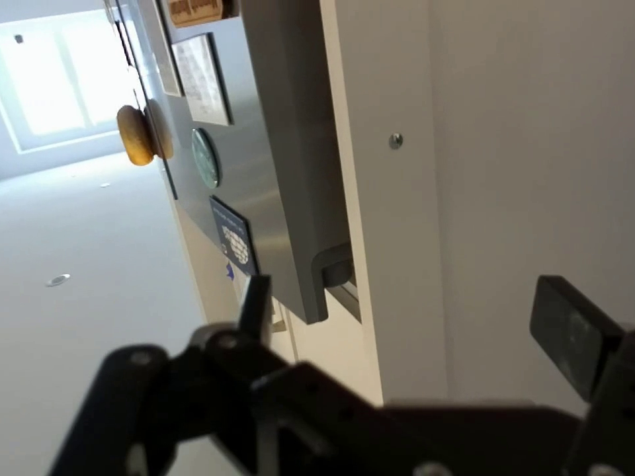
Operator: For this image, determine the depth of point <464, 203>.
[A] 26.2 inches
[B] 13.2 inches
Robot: [B] 13.2 inches
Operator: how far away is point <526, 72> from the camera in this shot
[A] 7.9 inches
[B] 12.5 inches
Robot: [B] 12.5 inches
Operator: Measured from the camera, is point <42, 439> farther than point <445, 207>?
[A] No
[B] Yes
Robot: [B] Yes
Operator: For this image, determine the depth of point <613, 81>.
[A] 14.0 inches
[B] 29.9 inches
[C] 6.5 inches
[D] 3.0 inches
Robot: [A] 14.0 inches
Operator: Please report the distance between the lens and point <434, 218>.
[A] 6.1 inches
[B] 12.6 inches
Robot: [B] 12.6 inches
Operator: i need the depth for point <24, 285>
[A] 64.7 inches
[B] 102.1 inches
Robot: [B] 102.1 inches
